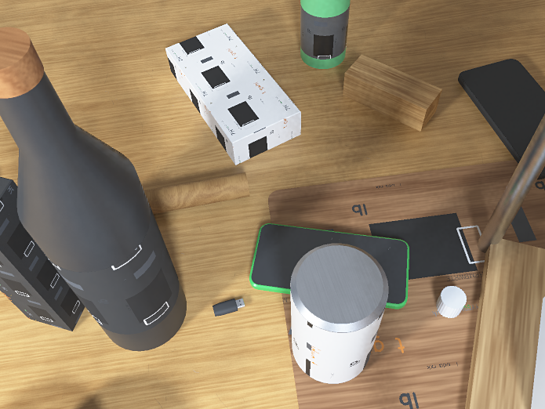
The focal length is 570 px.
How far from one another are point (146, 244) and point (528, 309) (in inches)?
12.58

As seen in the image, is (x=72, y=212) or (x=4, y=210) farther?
(x=4, y=210)

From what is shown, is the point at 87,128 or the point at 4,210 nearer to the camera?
the point at 4,210

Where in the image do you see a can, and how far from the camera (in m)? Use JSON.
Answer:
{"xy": [336, 311], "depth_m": 0.369}

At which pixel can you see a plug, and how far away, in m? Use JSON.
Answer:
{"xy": [227, 306], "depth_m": 0.498}

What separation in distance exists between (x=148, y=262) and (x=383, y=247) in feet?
0.751

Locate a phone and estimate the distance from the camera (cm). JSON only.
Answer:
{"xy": [517, 111], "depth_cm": 60.8}

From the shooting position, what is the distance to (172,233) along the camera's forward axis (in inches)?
21.70

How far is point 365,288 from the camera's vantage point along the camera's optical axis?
0.377 meters

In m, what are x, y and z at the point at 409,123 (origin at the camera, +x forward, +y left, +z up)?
(0.612, -0.148, 0.088)

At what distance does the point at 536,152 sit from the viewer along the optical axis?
405mm

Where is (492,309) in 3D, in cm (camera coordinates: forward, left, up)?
(47.7, -18.4, -8.8)

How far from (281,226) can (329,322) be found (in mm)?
185

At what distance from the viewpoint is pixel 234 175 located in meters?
0.557

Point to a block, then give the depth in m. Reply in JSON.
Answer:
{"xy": [391, 92], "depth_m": 0.598}

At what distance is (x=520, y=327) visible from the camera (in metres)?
0.467

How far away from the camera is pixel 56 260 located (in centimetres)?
35.6

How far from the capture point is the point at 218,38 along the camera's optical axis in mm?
651

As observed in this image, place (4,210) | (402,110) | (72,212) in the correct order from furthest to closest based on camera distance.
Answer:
(402,110), (4,210), (72,212)

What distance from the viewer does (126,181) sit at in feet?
1.126

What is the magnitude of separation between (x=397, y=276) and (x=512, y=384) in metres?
0.124
